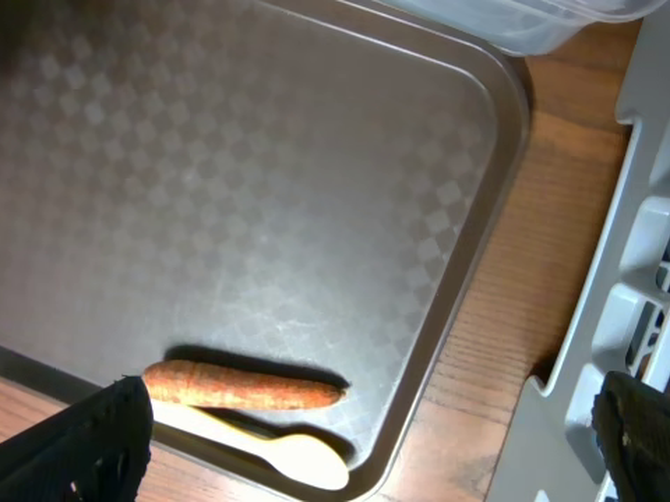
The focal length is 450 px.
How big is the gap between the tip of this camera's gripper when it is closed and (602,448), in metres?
0.050

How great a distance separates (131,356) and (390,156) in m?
0.219

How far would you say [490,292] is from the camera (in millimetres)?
265

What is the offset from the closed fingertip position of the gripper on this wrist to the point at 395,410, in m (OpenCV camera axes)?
(0.033, 0.067, 0.190)

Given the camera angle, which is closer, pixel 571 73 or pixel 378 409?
pixel 571 73

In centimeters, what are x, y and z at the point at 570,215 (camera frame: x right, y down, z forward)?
(13.4, -2.0, 24.9)

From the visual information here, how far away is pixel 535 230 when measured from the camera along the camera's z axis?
0.832ft

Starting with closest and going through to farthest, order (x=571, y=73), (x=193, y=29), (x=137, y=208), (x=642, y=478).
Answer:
(x=642, y=478)
(x=571, y=73)
(x=193, y=29)
(x=137, y=208)

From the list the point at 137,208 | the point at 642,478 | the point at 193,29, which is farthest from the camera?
the point at 137,208

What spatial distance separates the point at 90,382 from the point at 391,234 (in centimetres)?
23.7

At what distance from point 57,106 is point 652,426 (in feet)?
1.114

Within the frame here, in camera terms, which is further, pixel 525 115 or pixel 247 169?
pixel 247 169

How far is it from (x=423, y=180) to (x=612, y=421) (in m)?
0.188

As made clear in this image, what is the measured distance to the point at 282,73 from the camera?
10.38 inches

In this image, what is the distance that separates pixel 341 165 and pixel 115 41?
156 mm

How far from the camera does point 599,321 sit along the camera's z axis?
199mm

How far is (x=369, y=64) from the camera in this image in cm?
25.4

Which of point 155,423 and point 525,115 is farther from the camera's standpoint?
point 155,423

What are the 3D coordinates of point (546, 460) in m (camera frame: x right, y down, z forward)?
(0.106, 0.105, 0.220)

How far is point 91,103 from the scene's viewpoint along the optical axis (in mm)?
289

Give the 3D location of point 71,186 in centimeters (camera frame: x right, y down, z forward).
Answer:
(-16.9, -4.2, 30.3)

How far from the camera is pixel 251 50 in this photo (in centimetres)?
26.5

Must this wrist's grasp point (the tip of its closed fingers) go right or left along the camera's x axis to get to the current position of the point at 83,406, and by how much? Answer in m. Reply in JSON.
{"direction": "left", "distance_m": 0.049}

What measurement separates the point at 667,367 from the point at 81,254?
12.98 inches

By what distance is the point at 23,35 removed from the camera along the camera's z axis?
0.290 m

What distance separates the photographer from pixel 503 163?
248 mm

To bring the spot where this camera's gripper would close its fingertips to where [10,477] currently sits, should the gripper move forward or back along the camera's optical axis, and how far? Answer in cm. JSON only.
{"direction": "back", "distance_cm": 3.2}
